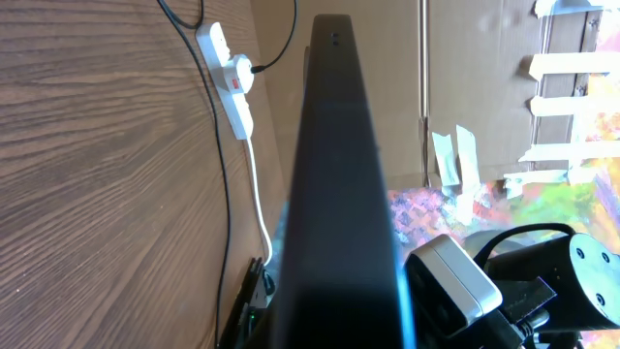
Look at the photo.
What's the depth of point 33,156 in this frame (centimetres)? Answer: 20.7 centimeters
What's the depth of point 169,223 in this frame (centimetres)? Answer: 35.4 centimeters
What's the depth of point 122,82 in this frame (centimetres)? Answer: 29.9 centimeters
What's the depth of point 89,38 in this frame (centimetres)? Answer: 26.4 centimeters
